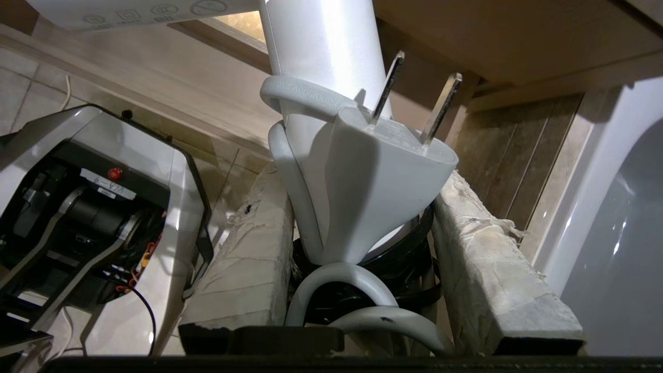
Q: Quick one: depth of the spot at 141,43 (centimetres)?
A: 73.0 centimetres.
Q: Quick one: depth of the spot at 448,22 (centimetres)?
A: 55.2 centimetres.
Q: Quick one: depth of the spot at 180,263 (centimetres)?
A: 79.4 centimetres.
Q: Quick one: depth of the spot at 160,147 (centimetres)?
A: 77.4 centimetres.
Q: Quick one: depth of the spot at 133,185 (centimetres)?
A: 76.5 centimetres.
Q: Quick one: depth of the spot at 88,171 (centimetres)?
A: 74.4 centimetres.
